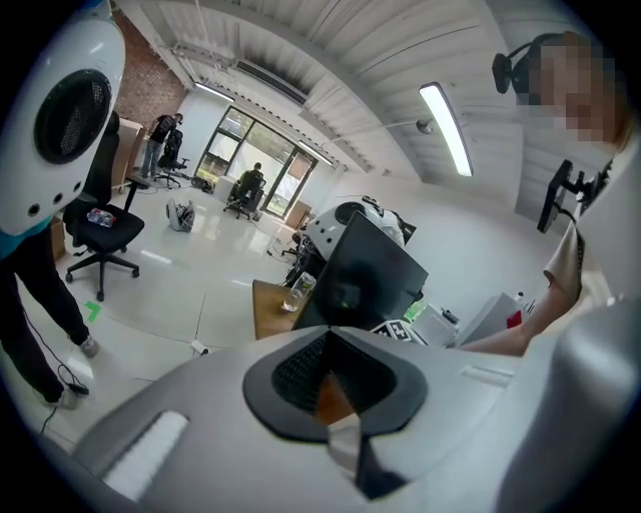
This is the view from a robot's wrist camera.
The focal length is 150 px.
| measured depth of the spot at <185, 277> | 1.16 meters. |
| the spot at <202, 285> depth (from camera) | 1.22 meters. |
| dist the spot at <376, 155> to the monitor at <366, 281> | 3.77 meters. |
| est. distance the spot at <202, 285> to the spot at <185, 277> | 0.19 meters. |
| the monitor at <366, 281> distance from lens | 0.35 meters. |
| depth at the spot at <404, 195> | 2.78 meters. |
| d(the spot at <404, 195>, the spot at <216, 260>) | 3.45 meters. |
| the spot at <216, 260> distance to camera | 1.66 meters. |
